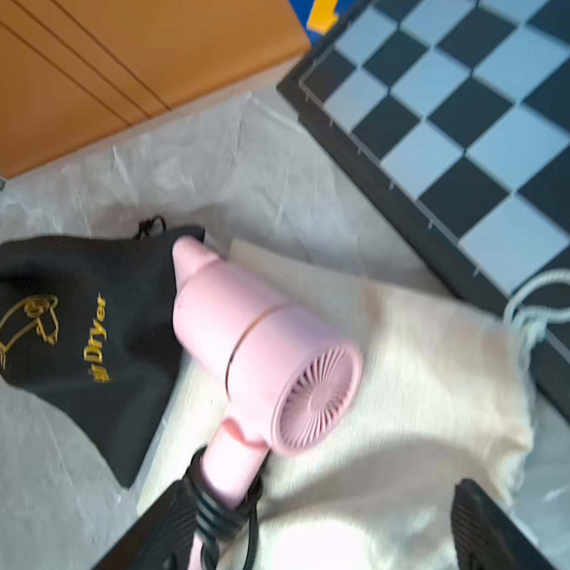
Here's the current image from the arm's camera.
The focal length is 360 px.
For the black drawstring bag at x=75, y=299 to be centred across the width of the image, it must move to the right.
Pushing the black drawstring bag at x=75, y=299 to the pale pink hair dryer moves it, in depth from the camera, closer
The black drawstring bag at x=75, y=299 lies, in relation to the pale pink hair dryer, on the left side of it in the image.
